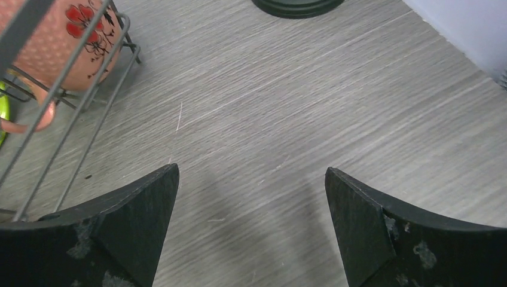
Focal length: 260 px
* **gripper advance to level with the lime-green plate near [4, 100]:** 10 centimeters
* **the lime-green plate left/right from fingers:** Left: 23 centimeters
